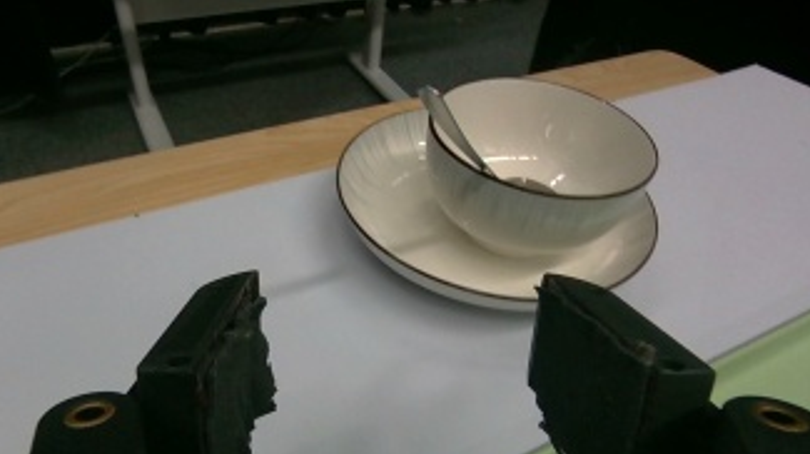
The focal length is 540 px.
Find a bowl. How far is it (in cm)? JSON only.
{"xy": [552, 138], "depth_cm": 31.5}
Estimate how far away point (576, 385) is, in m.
0.090
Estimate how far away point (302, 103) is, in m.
1.725
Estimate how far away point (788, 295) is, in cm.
30.9
